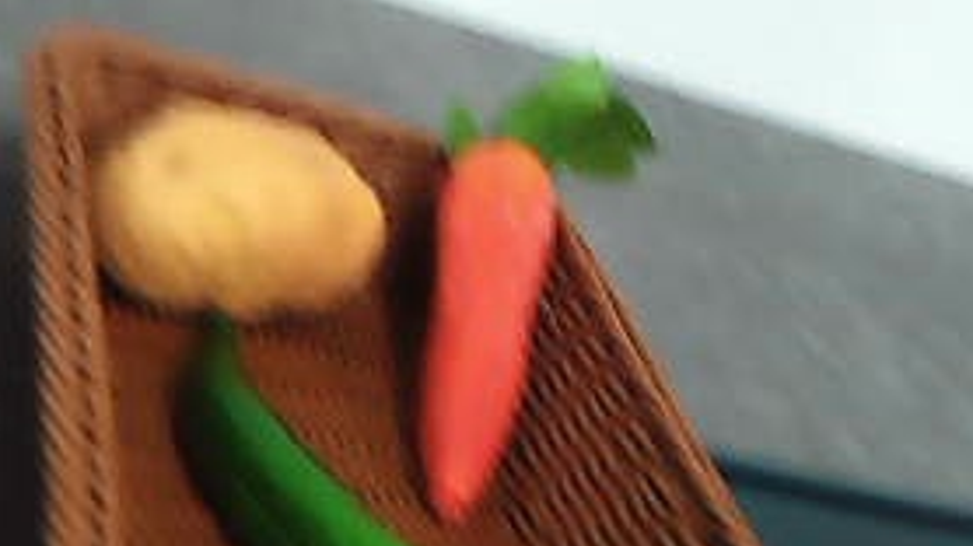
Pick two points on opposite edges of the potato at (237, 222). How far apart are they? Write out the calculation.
Actual span ~ 6.3 cm
Endpoints: (227, 312), (250, 110)
Span in pixels = sqrt((250 - 227)**2 + (312 - 110)**2) = 203 px
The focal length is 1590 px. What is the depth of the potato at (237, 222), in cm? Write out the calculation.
Distance = focal length * actual span / span in pixels = 1590 * 6.3 / 203 = 49.3 cm
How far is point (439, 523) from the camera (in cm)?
46.2
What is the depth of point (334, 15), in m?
0.779
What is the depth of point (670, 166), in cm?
81.4
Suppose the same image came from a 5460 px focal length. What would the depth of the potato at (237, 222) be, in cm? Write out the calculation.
Distance = focal length * actual span / span in pixels = 5460 * 6.3 / 203 = 169.4 cm
